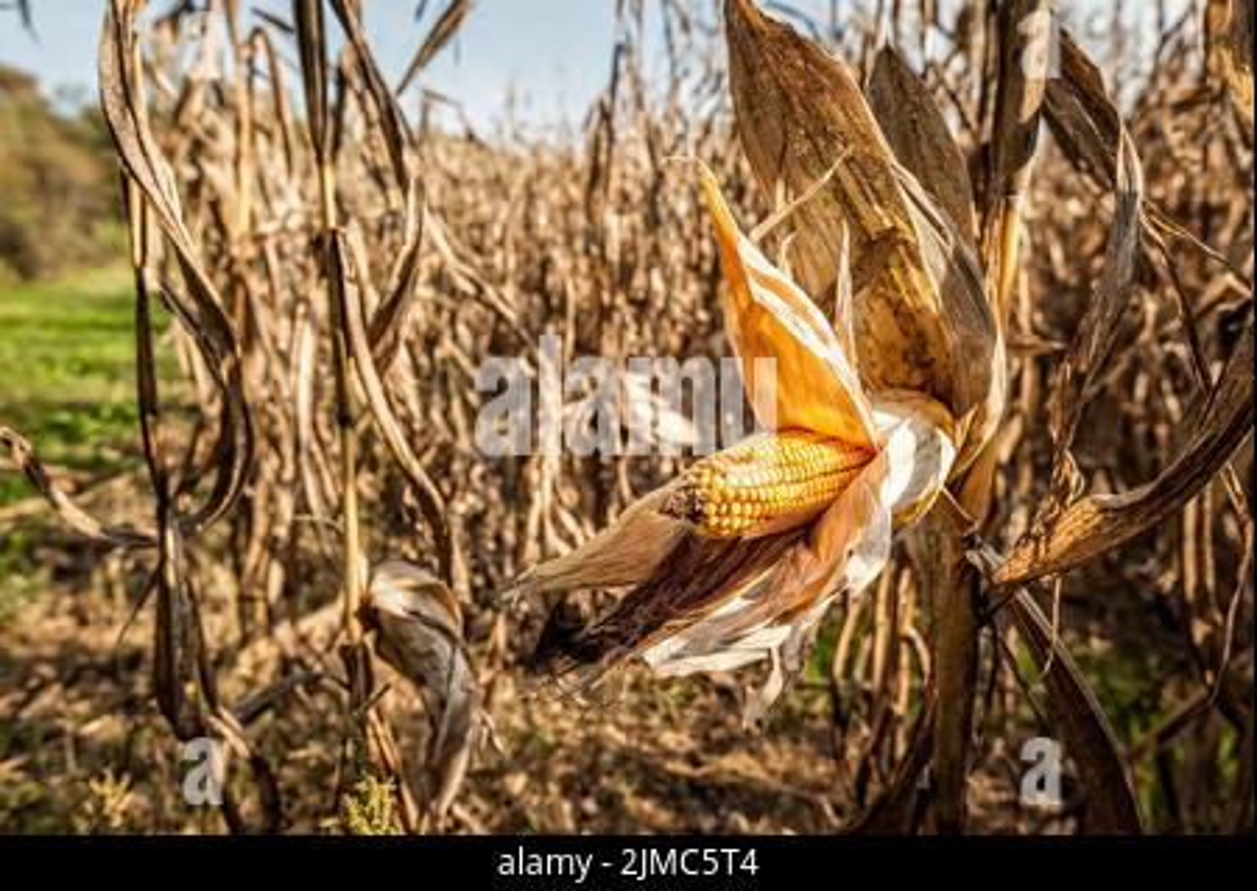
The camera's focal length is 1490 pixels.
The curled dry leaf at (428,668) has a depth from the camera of 4.9ft.
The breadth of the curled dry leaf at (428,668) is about 0.2ft.
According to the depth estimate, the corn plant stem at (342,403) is 4.7ft from the camera.
